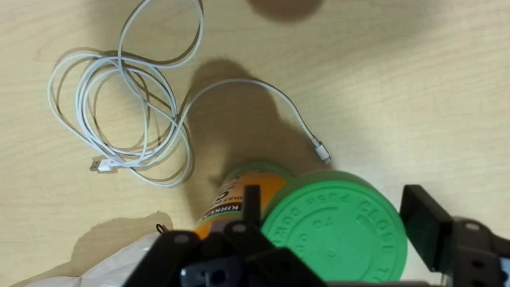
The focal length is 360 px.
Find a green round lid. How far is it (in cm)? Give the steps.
Position in the image: (332, 220)
Edges: (283, 187), (402, 271)
Size in pixels = √((402 − 283)² + (271 − 187)²) = 146 px
Actual size ≈ 6.4 cm
Depth = focal length × actual size ÷ size in pixels = 360 × 6.4 ÷ 146 = 15.8 cm
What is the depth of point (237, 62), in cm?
35.7
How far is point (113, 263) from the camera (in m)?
0.423
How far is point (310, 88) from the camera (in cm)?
35.7
